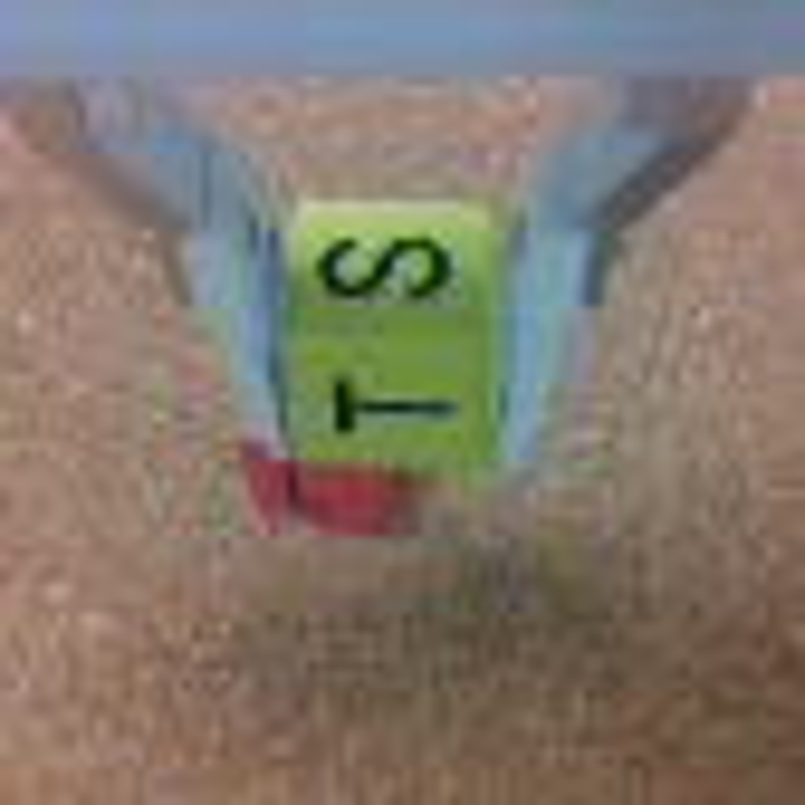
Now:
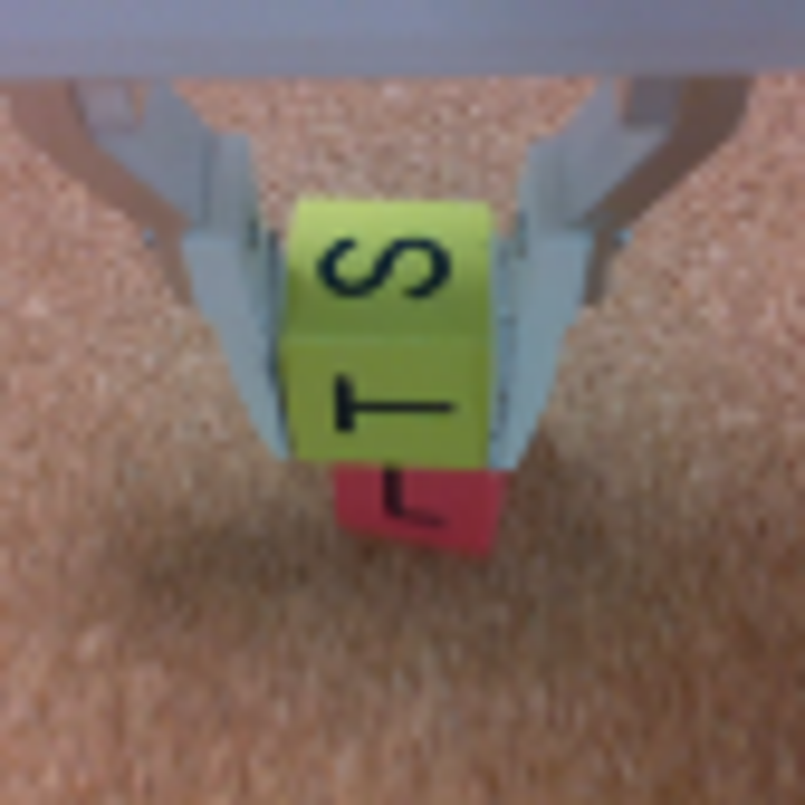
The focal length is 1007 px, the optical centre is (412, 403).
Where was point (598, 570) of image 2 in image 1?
[455, 556]
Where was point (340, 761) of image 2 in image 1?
[236, 695]
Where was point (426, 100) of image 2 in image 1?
[368, 144]
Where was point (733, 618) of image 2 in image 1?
[553, 598]
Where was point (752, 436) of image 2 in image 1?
[594, 452]
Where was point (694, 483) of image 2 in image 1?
[542, 489]
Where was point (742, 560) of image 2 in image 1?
[569, 553]
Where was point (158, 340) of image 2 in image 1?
[123, 352]
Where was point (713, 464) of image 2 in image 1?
[559, 474]
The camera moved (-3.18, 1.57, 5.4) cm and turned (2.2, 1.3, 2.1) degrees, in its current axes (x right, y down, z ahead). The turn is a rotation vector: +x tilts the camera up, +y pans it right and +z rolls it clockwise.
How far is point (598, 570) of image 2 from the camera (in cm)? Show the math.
Match in image 1: (455, 556)
Lens distortion: small
With the camera's turn undone = (455, 556) rotated by (-2.2, -1.3, -2.1) degrees = (439, 594)
Parallax in x = 439 - 598 = -159 px
Pixels from centre = 439 - 412 = 27 px
Depth = (focal length * move right - pixels from centre * move ahead) / parallax = (1007 * (-3.18) - 27 * 5.4) / (-159) = (-3202.26 - 145.8) / (-159) = -3348.06 / (-159) = 21.1 cm
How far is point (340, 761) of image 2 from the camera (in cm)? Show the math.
Match in image 1: (236, 695)
Lens distortion: small
With the camera's turn undone = (236, 695) rotated by (-2.2, -1.3, -2.1) degrees = (222, 746)
Parallax in x = 222 - 340 = -118 px
Pixels from centre = 222 - 412 = -190 px
Depth = (focal length * move right - pixels from centre * move ahead) / parallax = (1007 * (-3.18) - (-190) * 5.4) / (-118) = (-3202.26 - (-1026)) / (-118) = -2176.26 / (-118) = 18.4 cm
